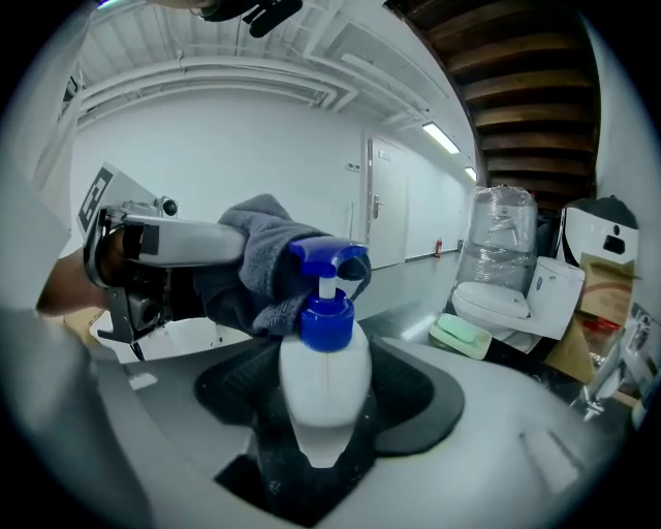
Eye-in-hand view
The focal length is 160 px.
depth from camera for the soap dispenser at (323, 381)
6 cm
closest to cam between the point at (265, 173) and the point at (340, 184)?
the point at (265, 173)
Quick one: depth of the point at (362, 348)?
8 cm
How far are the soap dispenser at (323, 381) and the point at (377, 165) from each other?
254 cm
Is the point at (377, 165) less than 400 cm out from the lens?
yes
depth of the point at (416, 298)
160 cm
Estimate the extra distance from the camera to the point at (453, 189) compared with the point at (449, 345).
309 cm
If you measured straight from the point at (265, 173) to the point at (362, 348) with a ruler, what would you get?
179 cm
